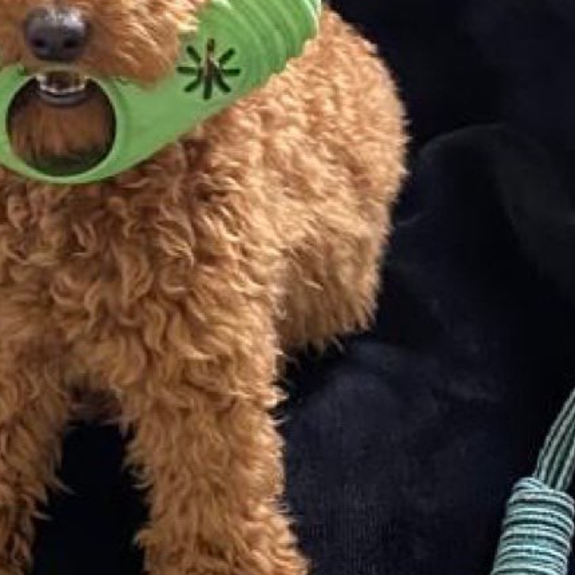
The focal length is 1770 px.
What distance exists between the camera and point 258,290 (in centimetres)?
110

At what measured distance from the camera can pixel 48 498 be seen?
4.07 ft

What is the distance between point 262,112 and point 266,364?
0.52 feet

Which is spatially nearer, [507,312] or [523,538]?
[523,538]

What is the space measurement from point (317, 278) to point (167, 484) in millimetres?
218

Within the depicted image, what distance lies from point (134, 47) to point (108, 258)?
17 cm

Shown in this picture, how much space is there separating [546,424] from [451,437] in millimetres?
82

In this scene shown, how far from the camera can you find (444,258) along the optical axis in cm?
146

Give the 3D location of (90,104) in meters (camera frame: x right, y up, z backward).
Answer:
(-0.11, 0.10, -0.95)

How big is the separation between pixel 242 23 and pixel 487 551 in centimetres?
49

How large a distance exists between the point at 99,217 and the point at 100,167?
6 centimetres

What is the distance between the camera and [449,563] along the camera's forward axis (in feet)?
4.20

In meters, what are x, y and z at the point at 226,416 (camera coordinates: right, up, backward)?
(-0.04, -0.08, -1.10)

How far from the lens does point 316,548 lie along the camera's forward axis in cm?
127

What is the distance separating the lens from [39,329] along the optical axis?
108cm

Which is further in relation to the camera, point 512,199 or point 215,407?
point 512,199

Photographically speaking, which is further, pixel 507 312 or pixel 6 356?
pixel 507 312

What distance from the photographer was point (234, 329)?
1.08 m

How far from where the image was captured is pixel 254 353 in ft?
3.61

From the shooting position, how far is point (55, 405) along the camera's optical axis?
45.5 inches

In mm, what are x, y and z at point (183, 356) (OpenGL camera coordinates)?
(-62, -42, -1066)
